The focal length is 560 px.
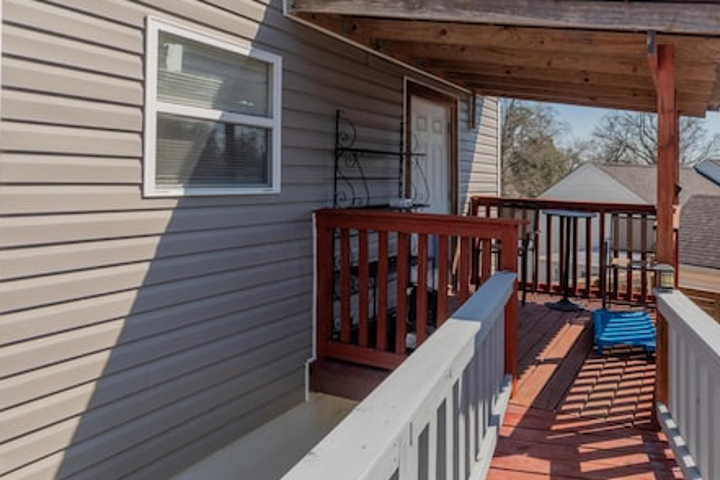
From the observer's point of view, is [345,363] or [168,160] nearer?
[168,160]

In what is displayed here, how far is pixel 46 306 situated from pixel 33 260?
0.21 meters

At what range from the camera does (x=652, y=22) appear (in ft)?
9.07

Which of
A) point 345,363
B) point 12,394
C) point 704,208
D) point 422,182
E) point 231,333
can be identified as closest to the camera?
point 12,394

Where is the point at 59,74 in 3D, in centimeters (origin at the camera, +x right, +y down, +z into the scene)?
(-130, -72, 238)

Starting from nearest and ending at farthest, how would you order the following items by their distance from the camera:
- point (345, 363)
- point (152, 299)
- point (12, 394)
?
point (12, 394), point (152, 299), point (345, 363)

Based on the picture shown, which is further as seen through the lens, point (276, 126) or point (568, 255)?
point (568, 255)

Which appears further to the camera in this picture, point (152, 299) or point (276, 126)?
point (276, 126)

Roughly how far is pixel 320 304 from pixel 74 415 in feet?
6.23

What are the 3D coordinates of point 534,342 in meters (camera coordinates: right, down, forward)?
(1.48, 0.86, 4.78)

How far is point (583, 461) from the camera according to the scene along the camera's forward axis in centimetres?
273

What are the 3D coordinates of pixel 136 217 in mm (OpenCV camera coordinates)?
(-1114, -113, 2777)

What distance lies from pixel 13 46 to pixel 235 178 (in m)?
1.43

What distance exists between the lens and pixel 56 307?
244 centimetres

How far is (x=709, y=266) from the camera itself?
1269 centimetres

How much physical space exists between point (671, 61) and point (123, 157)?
2890 mm

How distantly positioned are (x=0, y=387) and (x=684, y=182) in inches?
1008

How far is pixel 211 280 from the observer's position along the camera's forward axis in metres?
3.27

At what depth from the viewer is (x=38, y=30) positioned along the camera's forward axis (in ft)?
7.52

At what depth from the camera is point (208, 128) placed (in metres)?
3.20

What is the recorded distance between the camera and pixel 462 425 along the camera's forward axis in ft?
6.76

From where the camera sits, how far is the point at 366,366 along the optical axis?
3963 mm

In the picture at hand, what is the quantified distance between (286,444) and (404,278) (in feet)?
4.68
